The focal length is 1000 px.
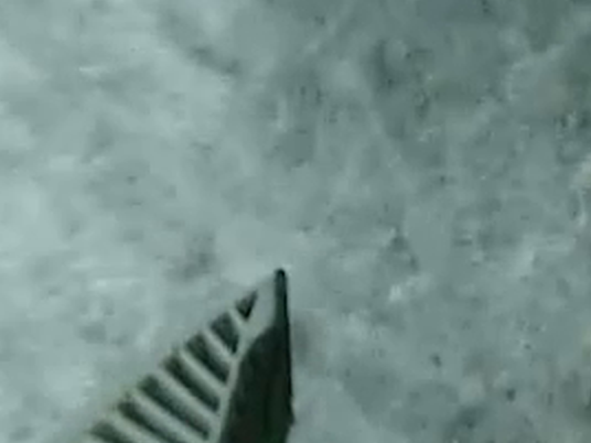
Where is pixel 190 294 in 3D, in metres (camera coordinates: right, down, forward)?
(-0.016, 0.011, 0.157)

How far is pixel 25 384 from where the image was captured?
0.553 ft

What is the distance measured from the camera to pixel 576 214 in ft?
0.470

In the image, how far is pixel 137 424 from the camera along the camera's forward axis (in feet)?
0.342

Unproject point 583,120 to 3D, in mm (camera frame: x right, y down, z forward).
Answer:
(40, -14, 136)

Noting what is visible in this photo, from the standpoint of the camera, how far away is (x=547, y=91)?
0.442ft

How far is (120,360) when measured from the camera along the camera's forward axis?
0.164 metres

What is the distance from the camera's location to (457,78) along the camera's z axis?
135 millimetres

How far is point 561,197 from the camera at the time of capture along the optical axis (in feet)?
0.466

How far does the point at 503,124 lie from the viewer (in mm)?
138

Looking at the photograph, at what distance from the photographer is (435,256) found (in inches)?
5.87

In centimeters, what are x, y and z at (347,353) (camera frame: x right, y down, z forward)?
(0.8, 2.1, 15.9)
